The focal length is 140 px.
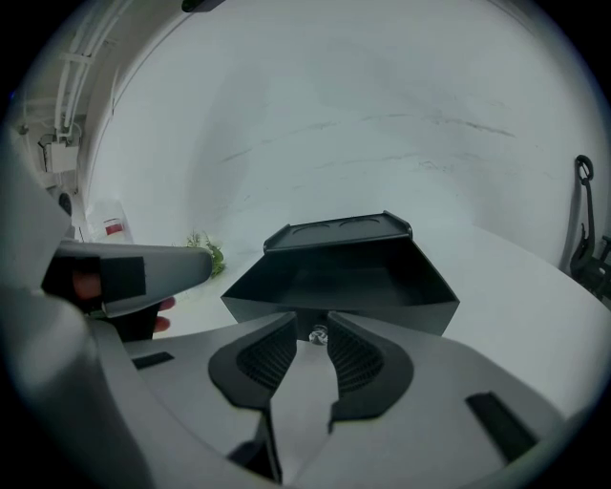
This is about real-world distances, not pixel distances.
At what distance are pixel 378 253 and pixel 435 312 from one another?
122 millimetres

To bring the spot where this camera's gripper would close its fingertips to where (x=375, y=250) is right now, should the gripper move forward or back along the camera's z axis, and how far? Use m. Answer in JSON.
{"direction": "forward", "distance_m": 0.105}

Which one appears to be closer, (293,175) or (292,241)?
(292,241)

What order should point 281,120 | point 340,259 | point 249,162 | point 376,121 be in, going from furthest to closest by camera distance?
point 249,162
point 281,120
point 376,121
point 340,259

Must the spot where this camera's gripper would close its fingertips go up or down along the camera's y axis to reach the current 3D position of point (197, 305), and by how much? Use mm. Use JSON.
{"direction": "down", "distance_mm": 77}

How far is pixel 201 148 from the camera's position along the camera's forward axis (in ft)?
1.158

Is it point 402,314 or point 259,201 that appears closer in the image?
point 402,314

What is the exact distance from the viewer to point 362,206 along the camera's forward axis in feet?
1.138

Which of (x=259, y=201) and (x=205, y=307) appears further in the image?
(x=259, y=201)

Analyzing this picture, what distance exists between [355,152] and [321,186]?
0.118 m

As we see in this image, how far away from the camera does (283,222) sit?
1.313 feet

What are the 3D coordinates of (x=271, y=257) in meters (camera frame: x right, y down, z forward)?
(-0.063, 0.025, 0.246)

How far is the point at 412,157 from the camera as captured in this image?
27.7 cm

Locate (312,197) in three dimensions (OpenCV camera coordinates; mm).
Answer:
(13, -117, 361)

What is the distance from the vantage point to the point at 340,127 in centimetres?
28.6

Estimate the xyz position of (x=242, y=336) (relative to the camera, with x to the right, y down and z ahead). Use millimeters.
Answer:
(-33, 48, 63)

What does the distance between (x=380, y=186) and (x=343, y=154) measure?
120 mm

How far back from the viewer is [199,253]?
0.084m

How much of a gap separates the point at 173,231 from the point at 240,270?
0.455 metres

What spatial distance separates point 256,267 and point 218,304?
13.7 centimetres

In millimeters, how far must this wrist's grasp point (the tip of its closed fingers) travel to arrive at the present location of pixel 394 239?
169

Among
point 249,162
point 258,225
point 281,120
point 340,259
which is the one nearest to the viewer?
point 340,259

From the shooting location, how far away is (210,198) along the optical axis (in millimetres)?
412

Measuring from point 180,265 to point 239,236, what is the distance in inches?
16.05

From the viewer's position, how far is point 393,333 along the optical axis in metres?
0.063

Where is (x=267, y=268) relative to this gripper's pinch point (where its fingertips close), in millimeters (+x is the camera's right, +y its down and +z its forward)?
(-60, -9, 128)

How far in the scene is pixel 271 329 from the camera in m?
0.077
